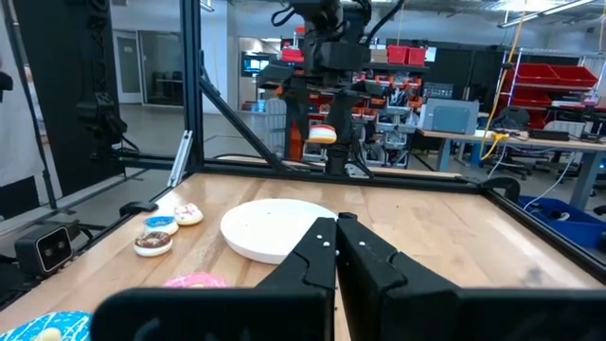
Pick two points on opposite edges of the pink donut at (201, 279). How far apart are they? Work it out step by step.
Physical span ≈ 5.6 cm
Edge pixels: (171, 279), (223, 279)
Span in pixels = 223 - 171 = 52 px
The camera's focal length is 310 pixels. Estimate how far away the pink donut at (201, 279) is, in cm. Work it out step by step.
Distance from the camera = focal length × physical span / span in pixels = 310 × 5.6 / 52 = 33.4 cm
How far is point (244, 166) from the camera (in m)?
0.814
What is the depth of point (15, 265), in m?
0.377
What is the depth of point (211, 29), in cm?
469.1
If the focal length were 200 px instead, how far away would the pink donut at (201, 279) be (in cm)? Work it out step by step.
Distance from the camera = focal length × physical span / span in pixels = 200 × 5.6 / 52 = 21.5 cm
